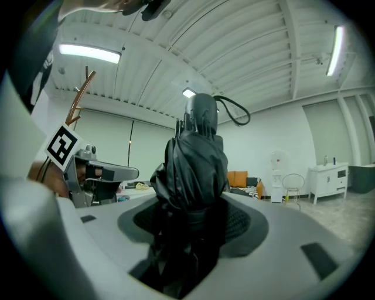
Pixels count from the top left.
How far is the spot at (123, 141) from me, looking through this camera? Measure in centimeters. roughly 224.2 centimeters
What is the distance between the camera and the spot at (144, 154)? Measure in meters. roughly 2.645 meters
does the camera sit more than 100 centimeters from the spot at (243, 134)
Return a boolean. true
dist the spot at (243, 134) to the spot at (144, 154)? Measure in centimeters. roughly 332.5 centimeters
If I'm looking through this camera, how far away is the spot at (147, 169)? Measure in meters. roughly 2.654 meters
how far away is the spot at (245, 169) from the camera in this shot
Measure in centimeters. roughly 252.5 centimeters
